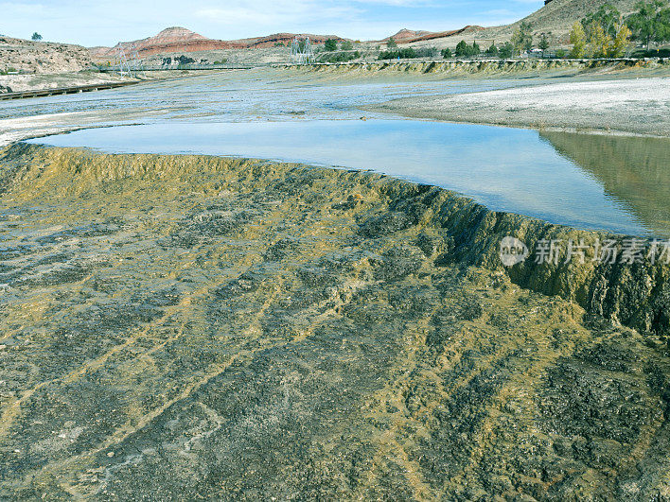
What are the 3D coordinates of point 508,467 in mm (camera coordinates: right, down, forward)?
(1107, 1381, 3504)

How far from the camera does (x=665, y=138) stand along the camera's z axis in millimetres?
9587

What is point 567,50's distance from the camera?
5779 centimetres

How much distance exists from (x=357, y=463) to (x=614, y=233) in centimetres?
327

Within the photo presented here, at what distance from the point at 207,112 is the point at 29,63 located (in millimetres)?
55764

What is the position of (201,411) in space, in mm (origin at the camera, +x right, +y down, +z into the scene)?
(-998, 1199, 4083)

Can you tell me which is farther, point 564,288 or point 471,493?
point 564,288

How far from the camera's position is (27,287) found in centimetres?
619

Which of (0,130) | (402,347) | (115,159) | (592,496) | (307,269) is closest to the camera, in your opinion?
(592,496)

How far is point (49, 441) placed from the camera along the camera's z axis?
149 inches

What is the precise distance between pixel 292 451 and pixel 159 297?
2814mm

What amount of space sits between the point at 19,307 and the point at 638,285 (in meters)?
6.05

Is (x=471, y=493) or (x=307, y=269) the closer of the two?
(x=471, y=493)

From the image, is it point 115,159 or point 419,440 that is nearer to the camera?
point 419,440

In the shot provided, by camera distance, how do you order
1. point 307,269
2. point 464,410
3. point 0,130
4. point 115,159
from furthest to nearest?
point 0,130 > point 115,159 > point 307,269 > point 464,410

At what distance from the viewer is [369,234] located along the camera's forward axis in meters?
6.99

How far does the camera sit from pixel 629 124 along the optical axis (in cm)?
1129

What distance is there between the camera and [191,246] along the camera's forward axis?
23.2 ft

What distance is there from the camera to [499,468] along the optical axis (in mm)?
3498

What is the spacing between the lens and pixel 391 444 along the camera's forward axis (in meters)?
3.73

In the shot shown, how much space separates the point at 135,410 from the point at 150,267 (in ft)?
9.09

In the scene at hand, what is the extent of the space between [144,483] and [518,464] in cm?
237

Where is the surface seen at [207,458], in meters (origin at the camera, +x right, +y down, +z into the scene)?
(-0.84, 1.38, 3.62)
